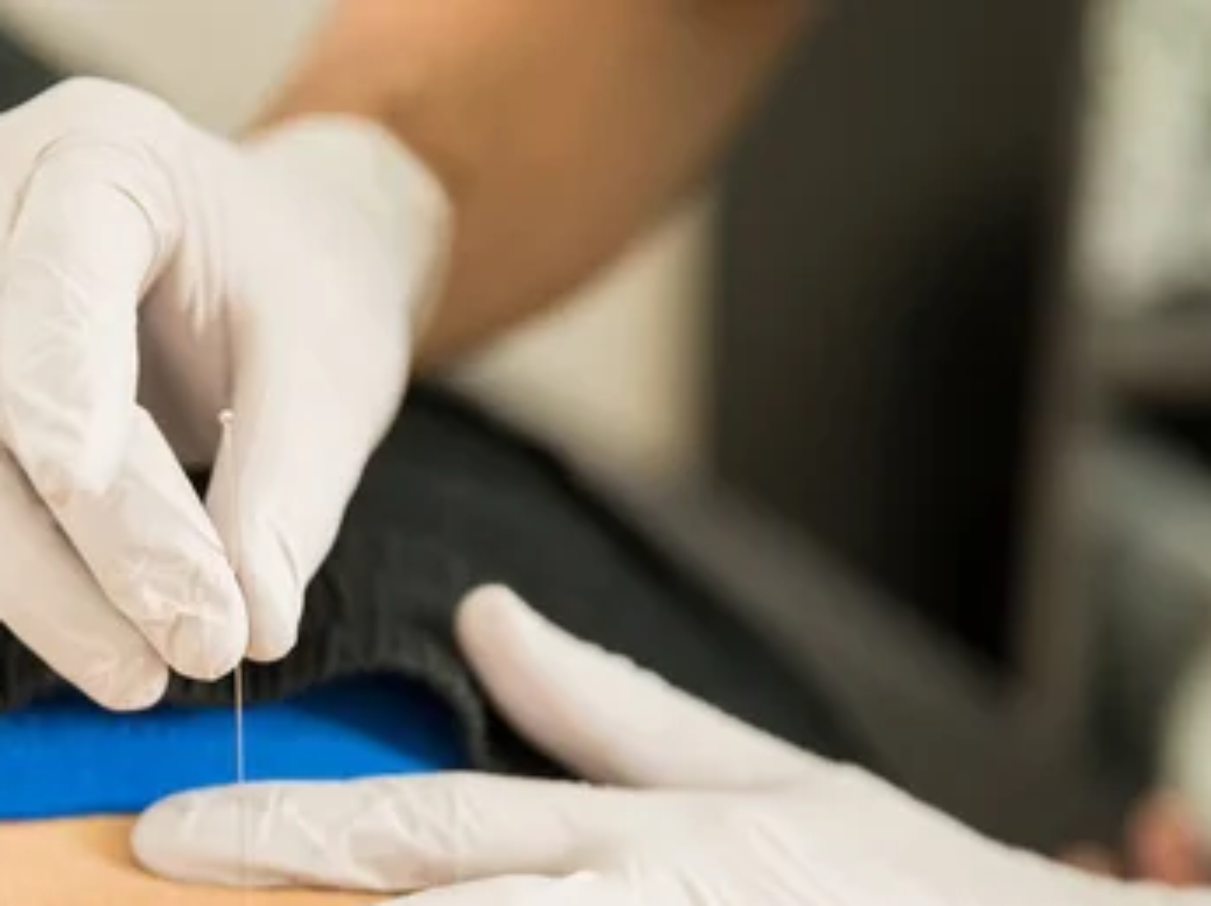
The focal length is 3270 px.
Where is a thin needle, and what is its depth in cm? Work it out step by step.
Location: (239, 676)
Edge pixels: (225, 411), (246, 886)
Size in pixels = √((246 - 225)² + (886 - 411)²) = 475 px
Actual size ≈ 8.0 cm
Distance from the camera = focal length · actual size / size in pixels = 3270 · 8.0 / 475 = 55.1 cm
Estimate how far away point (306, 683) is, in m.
0.56
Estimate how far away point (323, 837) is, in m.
0.54
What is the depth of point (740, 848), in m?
0.54
